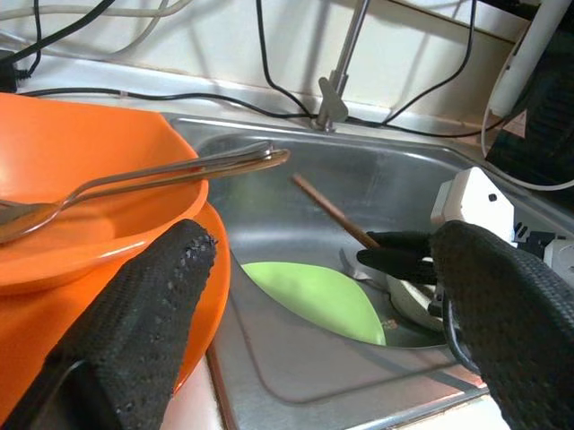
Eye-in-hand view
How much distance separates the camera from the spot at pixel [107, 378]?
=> approximately 0.055 m
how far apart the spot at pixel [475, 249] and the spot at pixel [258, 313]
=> approximately 0.153 m
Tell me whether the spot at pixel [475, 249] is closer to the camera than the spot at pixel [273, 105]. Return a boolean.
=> true
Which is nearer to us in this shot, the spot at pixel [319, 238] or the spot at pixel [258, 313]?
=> the spot at pixel [258, 313]
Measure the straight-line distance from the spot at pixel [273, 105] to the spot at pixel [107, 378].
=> approximately 0.559 m
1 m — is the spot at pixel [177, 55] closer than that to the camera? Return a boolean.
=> true
